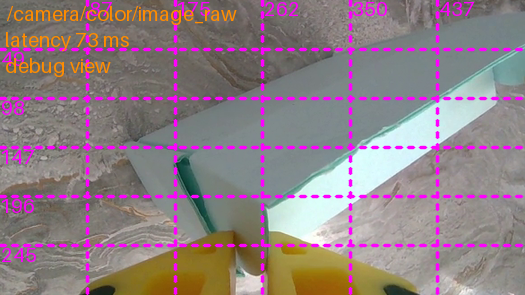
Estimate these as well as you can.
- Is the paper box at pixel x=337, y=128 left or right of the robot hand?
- I'm going with right.
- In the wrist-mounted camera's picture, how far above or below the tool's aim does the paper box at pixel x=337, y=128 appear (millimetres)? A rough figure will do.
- It's 24 millimetres up.
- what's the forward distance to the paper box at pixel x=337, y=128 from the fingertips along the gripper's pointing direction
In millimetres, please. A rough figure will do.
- 25 millimetres along the approach axis.
